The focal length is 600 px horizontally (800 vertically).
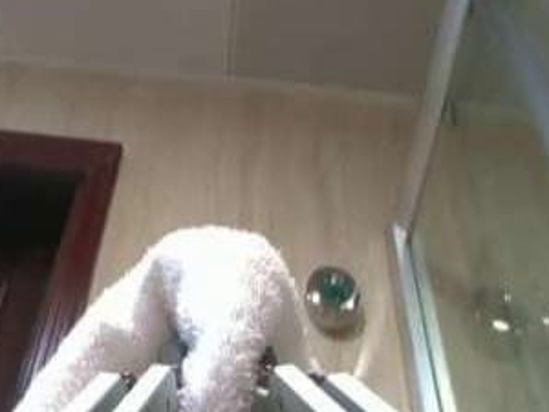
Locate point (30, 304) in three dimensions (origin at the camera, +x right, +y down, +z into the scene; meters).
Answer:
(-0.456, 0.139, 1.062)

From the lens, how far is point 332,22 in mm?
1320

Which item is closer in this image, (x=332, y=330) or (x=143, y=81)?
(x=332, y=330)

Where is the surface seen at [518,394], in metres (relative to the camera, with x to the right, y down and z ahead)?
(0.291, 0.170, 0.785)

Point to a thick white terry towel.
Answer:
(205, 312)

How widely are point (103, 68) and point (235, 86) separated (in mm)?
311

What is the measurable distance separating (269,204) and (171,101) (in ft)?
1.043

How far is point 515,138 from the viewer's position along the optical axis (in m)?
0.755

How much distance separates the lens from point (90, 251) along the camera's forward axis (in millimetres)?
1012

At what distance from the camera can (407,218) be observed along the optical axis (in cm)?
110.2

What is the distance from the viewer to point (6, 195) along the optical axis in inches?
43.83

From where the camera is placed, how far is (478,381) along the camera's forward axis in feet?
2.856

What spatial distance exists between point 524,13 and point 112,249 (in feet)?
2.263

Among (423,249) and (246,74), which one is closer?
(423,249)

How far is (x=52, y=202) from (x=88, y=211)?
0.114 metres

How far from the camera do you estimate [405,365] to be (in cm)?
97.7

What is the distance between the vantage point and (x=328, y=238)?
1113 mm

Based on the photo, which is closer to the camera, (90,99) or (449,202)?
(449,202)
